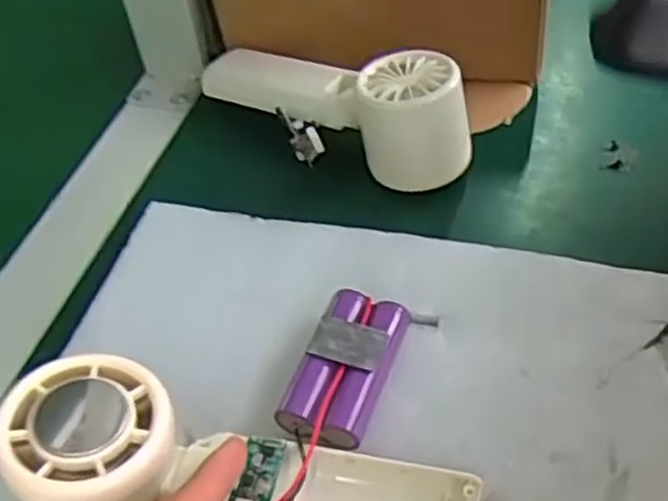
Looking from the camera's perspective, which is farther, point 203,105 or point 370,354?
point 203,105

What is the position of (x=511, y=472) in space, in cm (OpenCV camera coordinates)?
(6.8, 8.6, 29.6)

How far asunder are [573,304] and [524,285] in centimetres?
2.4

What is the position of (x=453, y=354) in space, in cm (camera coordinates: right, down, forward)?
(5.2, 4.5, 33.8)

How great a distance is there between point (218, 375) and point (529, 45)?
263 mm

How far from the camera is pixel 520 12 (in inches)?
17.33

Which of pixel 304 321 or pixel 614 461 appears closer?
pixel 614 461

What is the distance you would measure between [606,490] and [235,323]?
0.177 meters

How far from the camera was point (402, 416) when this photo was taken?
0.319m

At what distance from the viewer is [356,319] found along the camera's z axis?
0.332 metres

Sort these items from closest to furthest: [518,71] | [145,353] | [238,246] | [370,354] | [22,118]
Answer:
[370,354] → [145,353] → [238,246] → [518,71] → [22,118]

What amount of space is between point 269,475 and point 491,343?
11.4cm

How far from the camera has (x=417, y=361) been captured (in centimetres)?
33.9

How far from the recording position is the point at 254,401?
340 millimetres

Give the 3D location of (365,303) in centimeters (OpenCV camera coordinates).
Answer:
(1.4, 2.3, 34.0)

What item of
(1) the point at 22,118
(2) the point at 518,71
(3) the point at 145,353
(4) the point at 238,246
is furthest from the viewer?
(1) the point at 22,118

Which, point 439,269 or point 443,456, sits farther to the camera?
point 439,269

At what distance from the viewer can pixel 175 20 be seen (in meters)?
0.490

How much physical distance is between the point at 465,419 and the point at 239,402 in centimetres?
9.7

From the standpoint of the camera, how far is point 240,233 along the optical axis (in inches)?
15.65

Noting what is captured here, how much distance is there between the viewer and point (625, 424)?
304mm

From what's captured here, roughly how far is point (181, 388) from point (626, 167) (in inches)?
10.22

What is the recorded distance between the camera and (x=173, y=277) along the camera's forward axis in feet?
1.254
